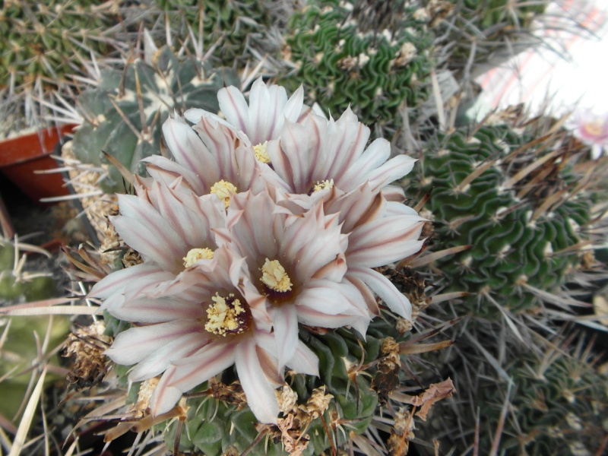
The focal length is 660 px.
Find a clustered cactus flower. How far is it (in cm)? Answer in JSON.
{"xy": [254, 246], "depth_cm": 16.4}
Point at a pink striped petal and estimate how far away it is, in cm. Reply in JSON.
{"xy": [158, 310], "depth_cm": 15.8}
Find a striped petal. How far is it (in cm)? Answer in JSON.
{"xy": [255, 384], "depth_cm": 14.8}
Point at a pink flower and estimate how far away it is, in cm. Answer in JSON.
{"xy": [207, 338], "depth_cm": 16.2}
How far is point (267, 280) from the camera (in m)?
0.162
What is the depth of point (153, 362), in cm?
15.3
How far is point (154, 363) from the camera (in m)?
0.153
